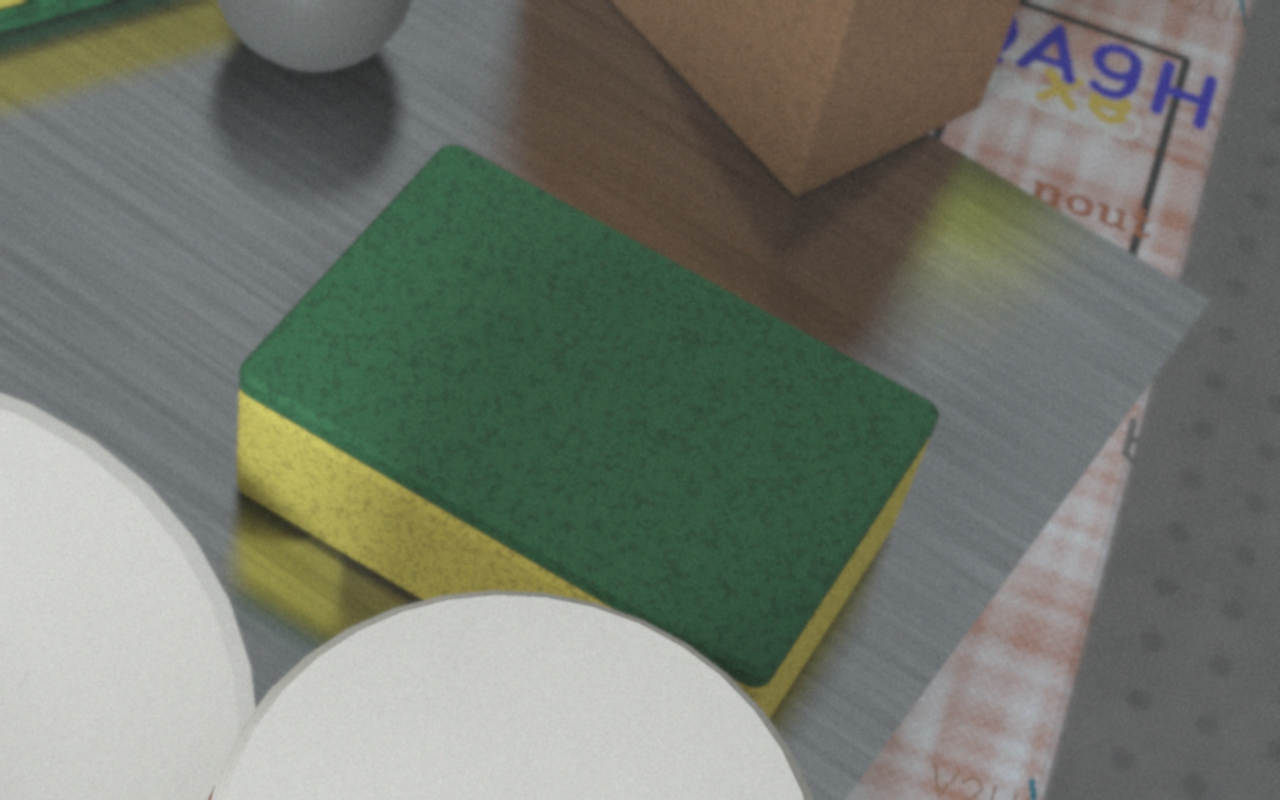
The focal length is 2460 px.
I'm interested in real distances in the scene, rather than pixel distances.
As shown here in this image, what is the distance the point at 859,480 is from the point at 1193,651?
3.518 feet

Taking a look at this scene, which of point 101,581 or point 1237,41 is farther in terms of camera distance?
point 1237,41

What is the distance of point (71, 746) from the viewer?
1.375 ft

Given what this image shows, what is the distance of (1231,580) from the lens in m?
1.499

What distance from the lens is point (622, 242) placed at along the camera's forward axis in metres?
0.465

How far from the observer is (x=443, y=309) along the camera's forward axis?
449 millimetres

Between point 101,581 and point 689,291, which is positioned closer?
point 101,581

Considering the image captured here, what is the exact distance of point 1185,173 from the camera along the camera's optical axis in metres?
0.551

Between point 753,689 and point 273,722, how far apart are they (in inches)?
5.02

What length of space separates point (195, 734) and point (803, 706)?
0.114 metres

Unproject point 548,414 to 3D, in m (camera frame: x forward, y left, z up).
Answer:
(0.438, 0.016, -0.003)

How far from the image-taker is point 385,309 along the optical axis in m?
0.447

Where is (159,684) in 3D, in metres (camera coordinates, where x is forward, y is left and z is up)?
(0.416, 0.081, -0.048)

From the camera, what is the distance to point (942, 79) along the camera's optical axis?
53.1 centimetres

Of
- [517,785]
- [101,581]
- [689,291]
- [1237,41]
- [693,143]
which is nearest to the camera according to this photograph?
[517,785]

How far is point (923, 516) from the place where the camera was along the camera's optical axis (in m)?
0.484

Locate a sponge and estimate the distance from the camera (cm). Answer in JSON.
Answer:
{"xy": [575, 426], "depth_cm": 43.7}

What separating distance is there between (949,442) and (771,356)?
0.059m
